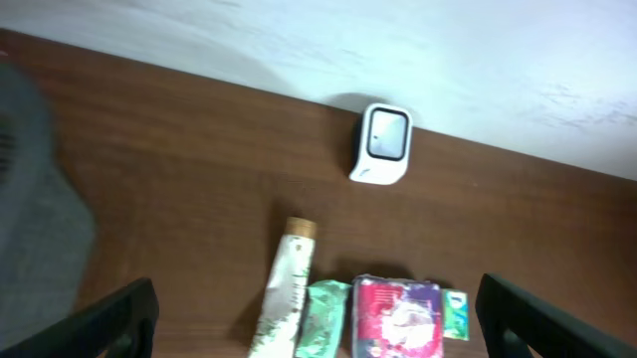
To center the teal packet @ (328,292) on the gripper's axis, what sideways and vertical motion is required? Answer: Right 1.4 centimetres, down 27.7 centimetres.
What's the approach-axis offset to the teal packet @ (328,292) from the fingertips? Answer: About 27.4 centimetres.
